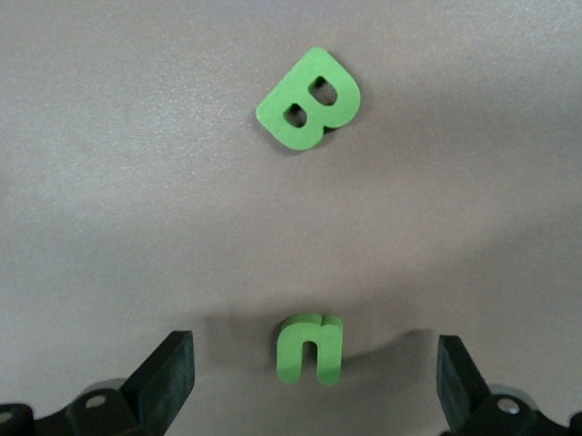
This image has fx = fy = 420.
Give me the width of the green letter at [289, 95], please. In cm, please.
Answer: 3.1cm
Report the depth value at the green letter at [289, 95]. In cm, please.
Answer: 13.3cm
